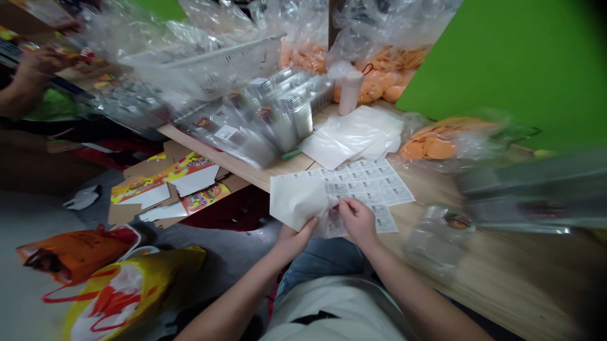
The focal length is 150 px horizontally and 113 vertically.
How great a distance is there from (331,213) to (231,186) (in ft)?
1.29

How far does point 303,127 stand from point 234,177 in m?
0.36

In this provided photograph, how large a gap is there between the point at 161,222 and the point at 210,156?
0.35 m

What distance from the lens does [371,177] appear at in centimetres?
41.1

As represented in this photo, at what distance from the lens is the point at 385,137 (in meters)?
0.45

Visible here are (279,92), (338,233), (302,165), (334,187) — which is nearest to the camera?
(338,233)

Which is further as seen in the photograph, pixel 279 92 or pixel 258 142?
pixel 279 92

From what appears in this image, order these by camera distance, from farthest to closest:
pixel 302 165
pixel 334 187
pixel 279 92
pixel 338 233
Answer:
pixel 279 92 > pixel 302 165 > pixel 334 187 > pixel 338 233

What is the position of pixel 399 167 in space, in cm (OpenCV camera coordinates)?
(26.0, -0.6, 41.7)

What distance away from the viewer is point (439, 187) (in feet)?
1.27

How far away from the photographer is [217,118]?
1.128ft

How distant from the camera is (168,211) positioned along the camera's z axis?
52.0 centimetres

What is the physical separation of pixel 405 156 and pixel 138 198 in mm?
925

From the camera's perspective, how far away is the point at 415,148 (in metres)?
0.40

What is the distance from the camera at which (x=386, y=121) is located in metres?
0.48

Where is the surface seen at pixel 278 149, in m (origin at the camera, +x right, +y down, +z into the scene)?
(-0.083, -0.075, 0.434)

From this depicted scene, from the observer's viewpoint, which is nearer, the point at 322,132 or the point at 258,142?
the point at 258,142

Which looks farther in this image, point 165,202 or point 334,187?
point 165,202

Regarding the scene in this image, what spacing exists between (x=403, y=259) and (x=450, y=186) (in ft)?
0.89

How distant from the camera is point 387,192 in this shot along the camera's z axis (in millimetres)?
384

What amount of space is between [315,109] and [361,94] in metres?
0.18

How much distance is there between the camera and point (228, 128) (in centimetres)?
30.3

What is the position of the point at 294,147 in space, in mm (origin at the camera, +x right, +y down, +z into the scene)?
(-38, -92, 472)
